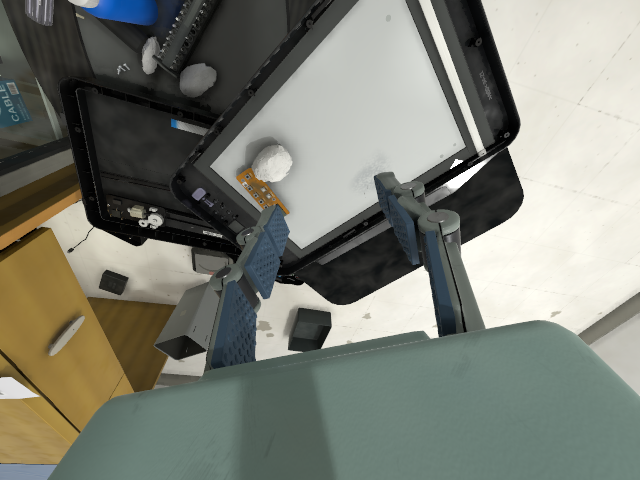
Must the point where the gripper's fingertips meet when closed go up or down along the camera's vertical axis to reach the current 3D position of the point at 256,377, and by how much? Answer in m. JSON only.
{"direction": "down", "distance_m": 0.042}

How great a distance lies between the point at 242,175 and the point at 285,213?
82 millimetres

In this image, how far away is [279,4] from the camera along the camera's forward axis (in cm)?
35.1

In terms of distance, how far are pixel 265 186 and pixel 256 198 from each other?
0.080ft

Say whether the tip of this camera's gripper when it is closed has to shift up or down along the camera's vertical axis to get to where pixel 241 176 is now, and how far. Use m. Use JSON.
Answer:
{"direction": "up", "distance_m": 0.073}

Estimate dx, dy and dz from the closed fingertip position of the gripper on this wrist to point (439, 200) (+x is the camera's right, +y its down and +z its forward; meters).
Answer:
(0.188, -0.049, 0.243)

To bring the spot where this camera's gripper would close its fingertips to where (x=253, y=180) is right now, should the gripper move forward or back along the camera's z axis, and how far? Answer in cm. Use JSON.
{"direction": "forward", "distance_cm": 18.8}

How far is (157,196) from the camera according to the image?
0.51 metres

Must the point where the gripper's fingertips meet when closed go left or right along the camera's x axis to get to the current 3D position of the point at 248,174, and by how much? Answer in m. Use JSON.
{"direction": "left", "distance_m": 0.105}

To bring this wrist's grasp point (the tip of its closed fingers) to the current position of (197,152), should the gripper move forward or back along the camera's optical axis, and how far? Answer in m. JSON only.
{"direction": "forward", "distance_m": 0.162}

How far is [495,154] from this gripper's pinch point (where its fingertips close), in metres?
0.30

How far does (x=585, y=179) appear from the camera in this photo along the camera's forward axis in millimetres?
1063

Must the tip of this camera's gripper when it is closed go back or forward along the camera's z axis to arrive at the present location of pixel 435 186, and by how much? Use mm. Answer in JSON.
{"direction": "forward", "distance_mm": 200}

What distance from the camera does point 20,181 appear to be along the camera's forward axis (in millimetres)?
431

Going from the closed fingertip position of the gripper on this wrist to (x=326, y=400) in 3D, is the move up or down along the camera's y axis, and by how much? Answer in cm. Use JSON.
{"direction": "down", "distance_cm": 4.1}

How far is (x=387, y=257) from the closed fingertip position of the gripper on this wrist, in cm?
33.8

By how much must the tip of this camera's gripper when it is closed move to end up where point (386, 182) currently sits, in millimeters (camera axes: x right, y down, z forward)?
(34, -20, -15)

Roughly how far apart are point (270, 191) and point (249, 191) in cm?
3.0

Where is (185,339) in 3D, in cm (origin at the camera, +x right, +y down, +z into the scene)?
(-67.2, 49.7, 126.9)

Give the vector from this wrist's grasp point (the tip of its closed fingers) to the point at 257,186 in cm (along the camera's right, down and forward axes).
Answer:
(-9.6, -6.1, 19.3)
